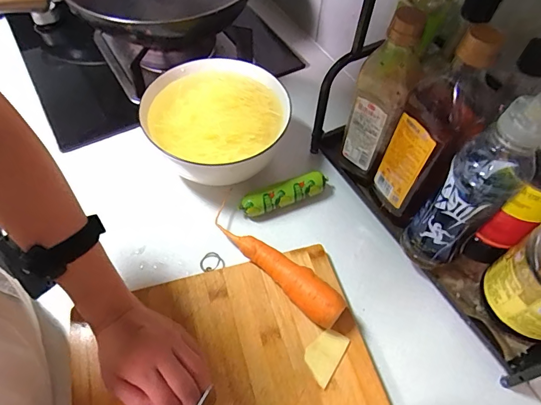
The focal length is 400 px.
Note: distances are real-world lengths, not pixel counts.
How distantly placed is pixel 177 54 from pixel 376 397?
58.3 cm

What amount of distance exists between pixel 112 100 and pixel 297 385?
5.598ft

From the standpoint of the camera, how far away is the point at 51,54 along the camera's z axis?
924mm

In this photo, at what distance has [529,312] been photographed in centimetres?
40.6

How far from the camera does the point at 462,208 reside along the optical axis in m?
0.396

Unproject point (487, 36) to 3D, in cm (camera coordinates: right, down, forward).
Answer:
(18.9, -14.5, 34.7)

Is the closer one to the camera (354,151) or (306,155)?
(354,151)

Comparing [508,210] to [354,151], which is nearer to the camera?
[508,210]

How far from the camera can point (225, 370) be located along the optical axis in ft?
1.384

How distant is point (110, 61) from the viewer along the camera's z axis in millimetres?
701

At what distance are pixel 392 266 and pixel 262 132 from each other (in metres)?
0.248

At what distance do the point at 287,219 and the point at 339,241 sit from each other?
77 millimetres

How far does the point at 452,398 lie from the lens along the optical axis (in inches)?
17.08

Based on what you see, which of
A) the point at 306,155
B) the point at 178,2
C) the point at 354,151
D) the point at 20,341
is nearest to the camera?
the point at 20,341

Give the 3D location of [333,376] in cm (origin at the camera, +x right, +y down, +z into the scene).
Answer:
(6.7, 18.5, 42.1)

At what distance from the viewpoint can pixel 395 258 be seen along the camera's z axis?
516 millimetres

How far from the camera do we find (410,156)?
0.447 m

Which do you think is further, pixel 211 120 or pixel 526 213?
pixel 211 120

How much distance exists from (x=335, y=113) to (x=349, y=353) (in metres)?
0.469

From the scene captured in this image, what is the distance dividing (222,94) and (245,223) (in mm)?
194

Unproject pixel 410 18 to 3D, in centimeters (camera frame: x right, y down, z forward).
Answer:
(13.4, -17.7, 38.0)

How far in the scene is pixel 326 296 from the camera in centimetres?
42.7

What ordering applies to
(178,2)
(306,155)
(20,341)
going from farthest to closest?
(178,2)
(306,155)
(20,341)
